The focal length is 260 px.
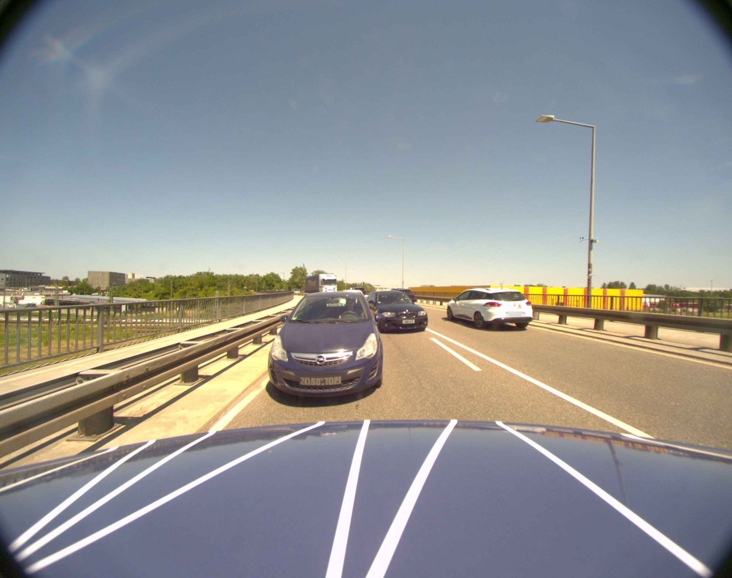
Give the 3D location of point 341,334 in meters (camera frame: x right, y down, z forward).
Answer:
(-0.41, 0.66, 3.99)

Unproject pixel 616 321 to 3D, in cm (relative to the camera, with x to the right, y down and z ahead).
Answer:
(690, 81, 711)

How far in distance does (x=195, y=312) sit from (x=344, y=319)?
5.95 metres

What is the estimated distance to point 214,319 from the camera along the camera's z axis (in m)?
9.52

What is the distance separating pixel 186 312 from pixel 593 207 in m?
16.3

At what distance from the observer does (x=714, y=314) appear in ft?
23.7

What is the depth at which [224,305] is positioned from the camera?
10301mm

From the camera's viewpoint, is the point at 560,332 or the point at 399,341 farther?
the point at 560,332

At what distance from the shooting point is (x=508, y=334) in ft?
28.2

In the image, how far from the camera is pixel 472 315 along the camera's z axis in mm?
9430

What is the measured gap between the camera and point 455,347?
272 inches

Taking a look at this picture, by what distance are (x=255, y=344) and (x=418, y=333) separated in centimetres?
539

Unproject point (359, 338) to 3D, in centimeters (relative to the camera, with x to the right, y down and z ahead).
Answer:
(-13, 71, 392)

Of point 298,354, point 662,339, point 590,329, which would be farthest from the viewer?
point 590,329

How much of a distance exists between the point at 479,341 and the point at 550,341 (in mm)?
1953

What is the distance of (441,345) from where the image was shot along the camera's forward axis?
23.8 feet

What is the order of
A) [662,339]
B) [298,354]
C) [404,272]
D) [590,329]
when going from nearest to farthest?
[298,354] → [662,339] → [590,329] → [404,272]

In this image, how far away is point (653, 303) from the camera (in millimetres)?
8681

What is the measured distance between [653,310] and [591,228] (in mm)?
4242

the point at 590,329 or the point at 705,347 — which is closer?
the point at 705,347

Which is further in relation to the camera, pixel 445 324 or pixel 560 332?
pixel 445 324

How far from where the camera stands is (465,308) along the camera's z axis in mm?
9976

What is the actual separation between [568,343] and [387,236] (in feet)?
99.4
